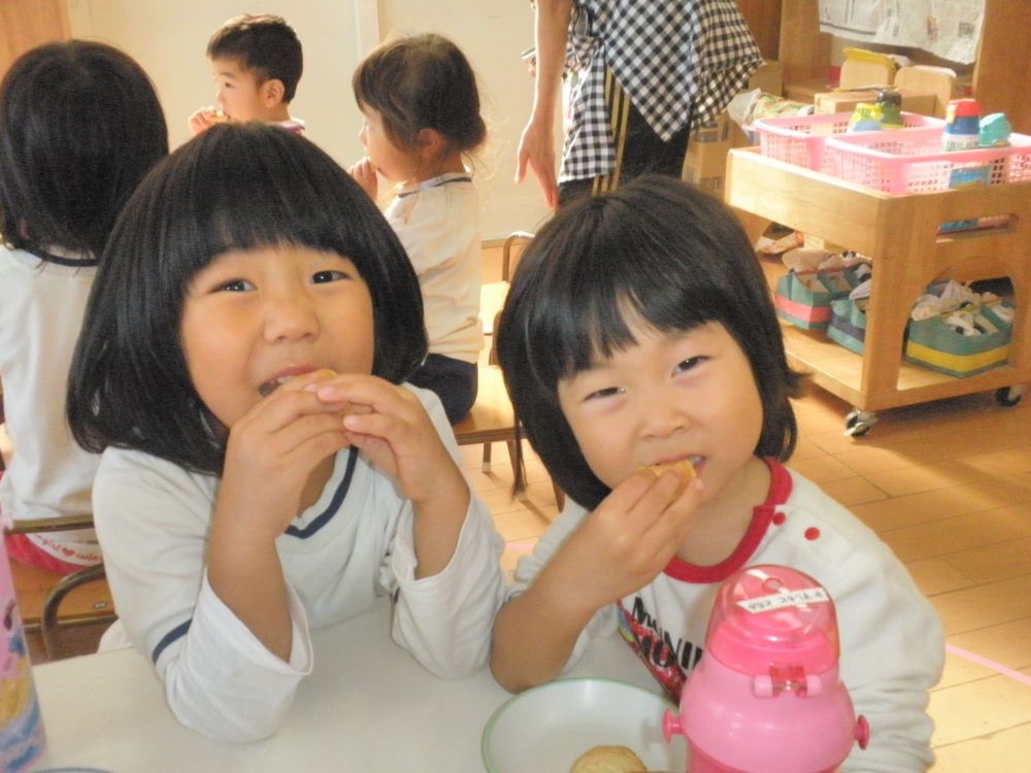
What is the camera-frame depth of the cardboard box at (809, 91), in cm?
399.1
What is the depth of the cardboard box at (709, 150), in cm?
392.2
